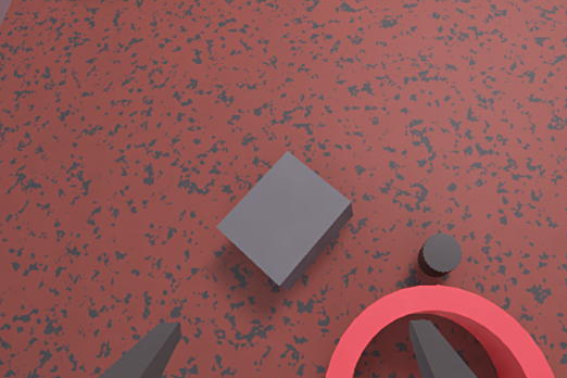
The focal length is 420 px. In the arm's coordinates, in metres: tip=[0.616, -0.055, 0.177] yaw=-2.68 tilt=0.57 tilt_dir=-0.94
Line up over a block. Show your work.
Block: pixel (287, 221)
Going straight down, the gripper lands at: (322, 326)
Gap right in the picture ≈ -0.016 m
Gap up in the picture ≈ 0.053 m
Picture right, in the arm's axes = (cos(yaw), sin(yaw)) = (cos(-2.68), sin(-2.68)) = (-0.895, -0.445)
Picture up, in the arm's axes = (-sin(yaw), cos(yaw)) = (0.445, -0.895)
Move = gap right × picture right + gap up × picture up = -0.016 × (-0.895, -0.445) + 0.053 × (0.445, -0.895) = (0.038, -0.040) m
Goal = tip + move = (0.616, -0.055) + (0.038, -0.040) = (0.654, -0.095) m
Length of the move = √(0.038² + (-0.040)²) = 0.055 m
Already lined up (within 0.02 m)? 0.055 ≥ 0.02, so no
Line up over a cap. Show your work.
Cap: pixel (439, 255)
Going straight down, the gripper lands at: (322, 326)
Gap right in the picture ≈ 0.063 m
Gap up in the picture ≈ 0.034 m
Picture right, in the arm's axes = (cos(yaw), sin(yaw)) = (cos(-2.68), sin(-2.68)) = (-0.895, -0.445)
Picture up, in the arm's axes = (-sin(yaw), cos(yaw)) = (0.445, -0.895)
Move = gap right × picture right + gap up × picture up = 0.063 × (-0.895, -0.445) + 0.034 × (0.445, -0.895) = (-0.041, -0.058) m
Goal = tip + move = (0.616, -0.055) + (-0.041, -0.058) = (0.575, -0.113) m
Length of the move = √((-0.041)² + (-0.058)²) = 0.071 m
Already lined up (within 0.02 m)? 0.071 ≥ 0.02, so no
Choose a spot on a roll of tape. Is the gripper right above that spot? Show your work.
Roll of tape: pixel (495, 335)
Going straight down, the gripper lands at: (322, 326)
Gap right in the picture ≈ 0.080 m
Gap up in the picture ≈ -0.004 m
Picture right, in the arm's axes = (cos(yaw), sin(yaw)) = (cos(-2.68), sin(-2.68)) = (-0.895, -0.445)
Picture up, in the arm's axes = (-sin(yaw), cos(yaw)) = (0.445, -0.895)
Move = gap right × picture right + gap up × picture up = 0.080 × (-0.895, -0.445) + (-0.004) × (0.445, -0.895) = (-0.073, -0.032) m
Goal = tip + move = (0.616, -0.055) + (-0.073, -0.032) = (0.543, -0.087) m
Length of the move = √((-0.073)² + (-0.032)²) = 0.080 m
Lined up (within 0.02 m)? 0.080 ≥ 0.02, so no
